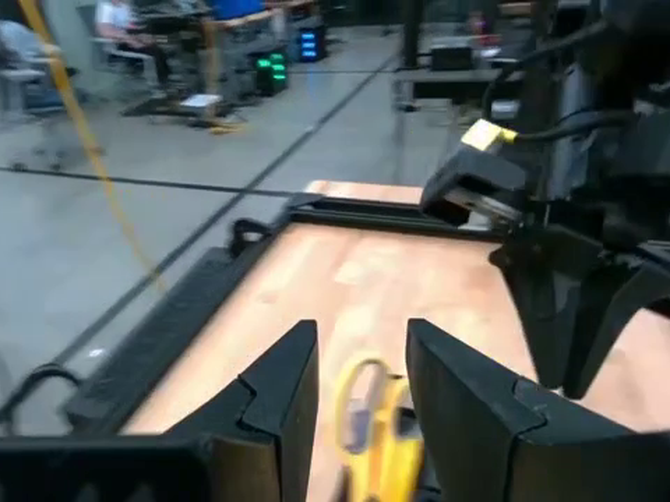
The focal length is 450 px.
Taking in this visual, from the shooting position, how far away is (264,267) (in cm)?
68.9

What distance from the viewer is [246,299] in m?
0.627

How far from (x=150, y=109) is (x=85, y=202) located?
216.7 centimetres

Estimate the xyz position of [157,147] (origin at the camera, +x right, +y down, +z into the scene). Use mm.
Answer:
(-1566, -914, 3907)

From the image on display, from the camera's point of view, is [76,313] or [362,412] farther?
[76,313]

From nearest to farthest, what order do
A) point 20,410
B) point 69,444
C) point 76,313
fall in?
1. point 69,444
2. point 20,410
3. point 76,313

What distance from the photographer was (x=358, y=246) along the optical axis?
2.380 ft

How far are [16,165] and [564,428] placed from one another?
4566mm

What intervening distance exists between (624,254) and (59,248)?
2871 mm

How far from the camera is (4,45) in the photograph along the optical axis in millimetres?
3368

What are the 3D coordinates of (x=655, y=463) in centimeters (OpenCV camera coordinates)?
(2.6, 1.8, 3.8)

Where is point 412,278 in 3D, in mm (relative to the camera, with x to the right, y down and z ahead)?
(109, 39, 648)

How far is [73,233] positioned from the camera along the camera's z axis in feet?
8.731

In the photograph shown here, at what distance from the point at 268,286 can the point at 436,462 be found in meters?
0.571

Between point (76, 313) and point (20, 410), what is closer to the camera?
point (20, 410)

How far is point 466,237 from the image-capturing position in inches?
28.51

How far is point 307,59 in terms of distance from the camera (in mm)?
6138

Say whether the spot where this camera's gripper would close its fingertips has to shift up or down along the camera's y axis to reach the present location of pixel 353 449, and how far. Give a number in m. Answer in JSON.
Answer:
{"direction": "down", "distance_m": 0.114}

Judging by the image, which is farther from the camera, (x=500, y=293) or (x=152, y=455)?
(x=500, y=293)

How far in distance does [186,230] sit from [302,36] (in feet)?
14.260

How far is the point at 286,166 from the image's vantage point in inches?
131.00

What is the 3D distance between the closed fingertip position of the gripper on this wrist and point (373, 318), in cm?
47.7

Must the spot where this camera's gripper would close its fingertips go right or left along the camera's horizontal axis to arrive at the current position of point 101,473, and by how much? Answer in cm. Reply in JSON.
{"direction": "left", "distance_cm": 2.4}

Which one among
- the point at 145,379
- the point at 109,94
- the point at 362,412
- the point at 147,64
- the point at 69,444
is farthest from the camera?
the point at 109,94

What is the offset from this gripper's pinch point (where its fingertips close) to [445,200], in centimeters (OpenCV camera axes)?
(5.7, -4.9, 14.8)

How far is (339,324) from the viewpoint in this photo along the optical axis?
22.54 inches

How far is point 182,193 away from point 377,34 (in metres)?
5.098
